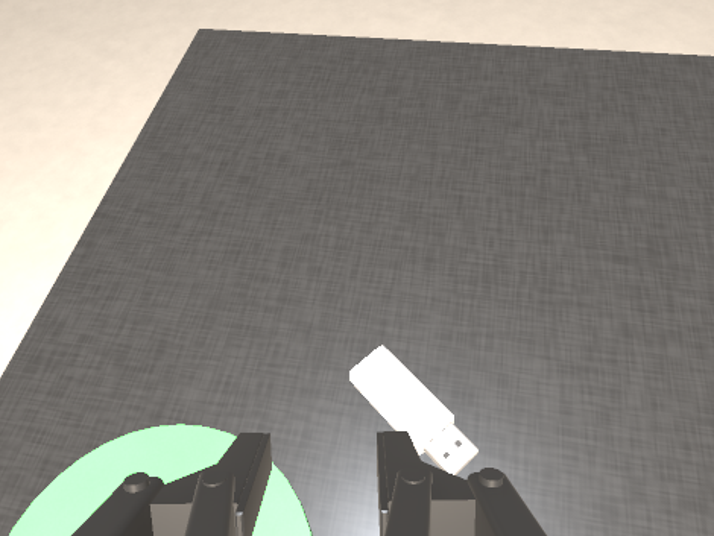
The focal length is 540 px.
please estimate depth for pixel (271, 503)
[meters]
Answer: 0.161 meters
Find the distance between the USB stick at (412, 410) and the camera. [meters]
Answer: 0.168 meters
I want to know how far pixel (262, 387) is from the camera. [meters]
Answer: 0.187 meters
In terms of distance from the camera, by what margin does pixel (334, 97) exceed pixel (272, 214)? [meters]
Answer: 0.040 meters
Would you say pixel (318, 506) is behind pixel (53, 43), depth-wise, from the camera's view? True or false?
Answer: False
